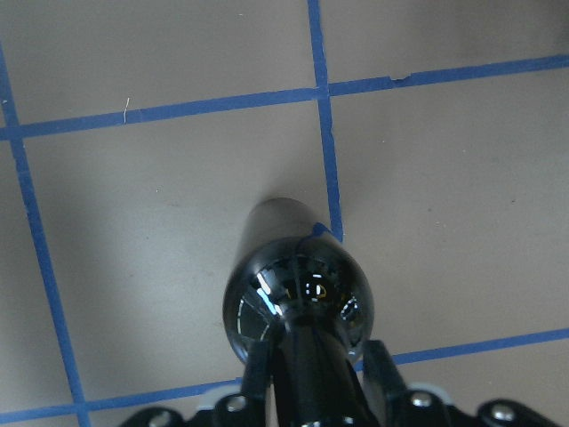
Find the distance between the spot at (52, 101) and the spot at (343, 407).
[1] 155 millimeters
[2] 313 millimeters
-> 2
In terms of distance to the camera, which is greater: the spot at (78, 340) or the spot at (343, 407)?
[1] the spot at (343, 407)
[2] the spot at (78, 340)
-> 2
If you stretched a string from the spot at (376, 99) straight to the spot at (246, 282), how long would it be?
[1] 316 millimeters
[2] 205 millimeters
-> 2
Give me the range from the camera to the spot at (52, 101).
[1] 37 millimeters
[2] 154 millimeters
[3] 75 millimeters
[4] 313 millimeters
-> 4
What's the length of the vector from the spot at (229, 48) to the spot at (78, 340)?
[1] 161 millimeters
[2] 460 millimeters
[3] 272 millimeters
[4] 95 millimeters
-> 3
